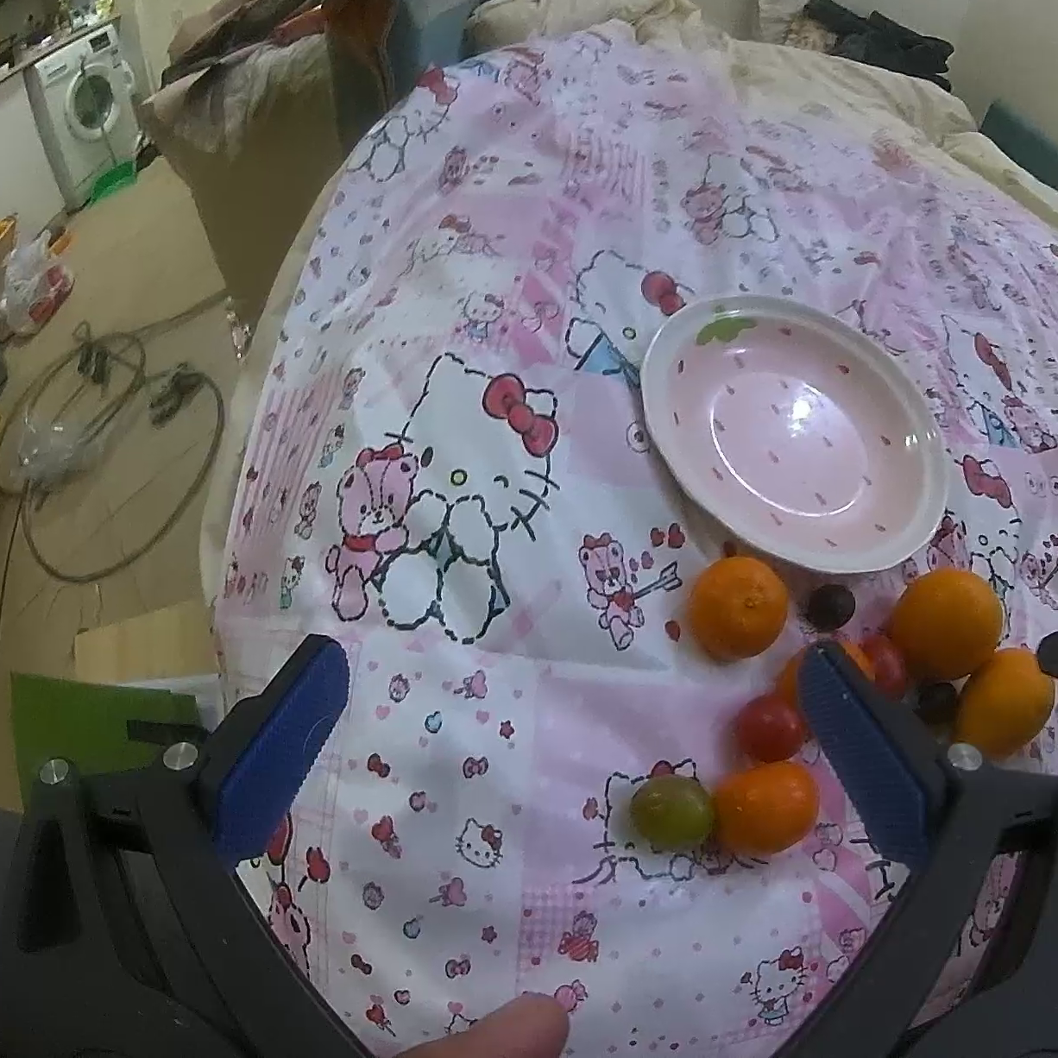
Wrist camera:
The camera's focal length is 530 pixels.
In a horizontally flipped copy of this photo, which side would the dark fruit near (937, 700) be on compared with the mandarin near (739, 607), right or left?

left

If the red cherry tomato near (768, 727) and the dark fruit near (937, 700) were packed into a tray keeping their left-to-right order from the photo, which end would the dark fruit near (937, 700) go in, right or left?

right

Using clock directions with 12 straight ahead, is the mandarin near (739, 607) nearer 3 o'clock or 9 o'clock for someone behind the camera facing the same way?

3 o'clock

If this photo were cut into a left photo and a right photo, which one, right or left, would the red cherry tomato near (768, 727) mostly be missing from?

left

